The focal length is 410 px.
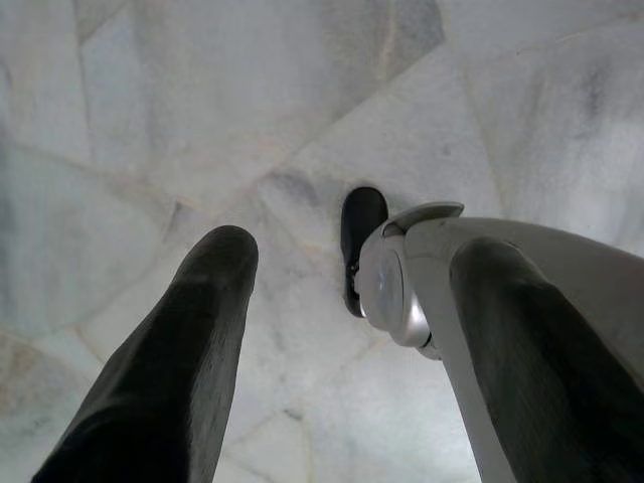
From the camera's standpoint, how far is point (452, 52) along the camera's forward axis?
597 mm

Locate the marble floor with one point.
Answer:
[181, 120]

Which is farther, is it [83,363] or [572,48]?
[83,363]

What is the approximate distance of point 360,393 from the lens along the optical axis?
65.5cm

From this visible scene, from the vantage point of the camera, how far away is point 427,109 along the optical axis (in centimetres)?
60.6

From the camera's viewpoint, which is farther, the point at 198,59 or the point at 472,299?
the point at 198,59

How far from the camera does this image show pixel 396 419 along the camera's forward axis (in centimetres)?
65.6

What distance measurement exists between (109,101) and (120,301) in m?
0.315

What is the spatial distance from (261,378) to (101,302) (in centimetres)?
28.8

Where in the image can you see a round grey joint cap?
[388,291]

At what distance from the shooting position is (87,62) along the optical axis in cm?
62.8

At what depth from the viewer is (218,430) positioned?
75mm

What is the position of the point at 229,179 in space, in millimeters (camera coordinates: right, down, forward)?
(-146, -92, 632)

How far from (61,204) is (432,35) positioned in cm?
62.6

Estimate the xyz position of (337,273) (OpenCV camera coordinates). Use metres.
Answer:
(0.020, 0.053, 0.637)

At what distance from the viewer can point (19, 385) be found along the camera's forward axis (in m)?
0.689

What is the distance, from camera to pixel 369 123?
612mm

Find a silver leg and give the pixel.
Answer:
(443, 292)

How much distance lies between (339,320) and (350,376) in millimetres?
94

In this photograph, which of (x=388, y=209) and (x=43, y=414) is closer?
(x=388, y=209)
